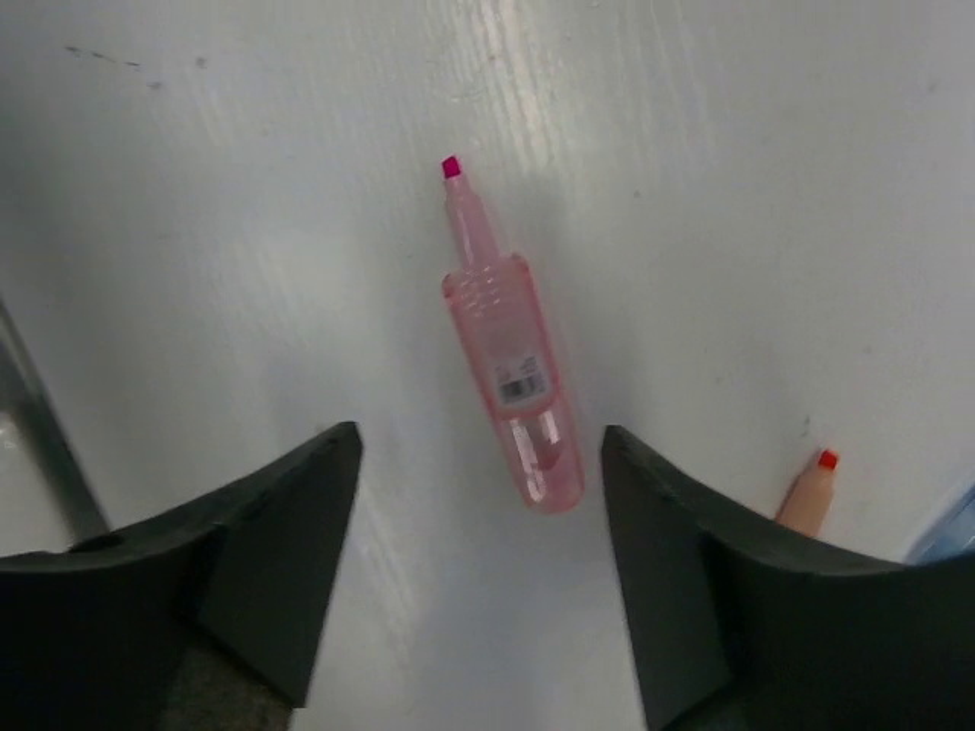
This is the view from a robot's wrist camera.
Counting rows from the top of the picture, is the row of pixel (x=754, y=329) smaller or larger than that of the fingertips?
smaller
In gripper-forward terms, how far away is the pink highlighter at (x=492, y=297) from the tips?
approximately 48 mm
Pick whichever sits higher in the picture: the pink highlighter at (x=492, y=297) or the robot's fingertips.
the pink highlighter at (x=492, y=297)
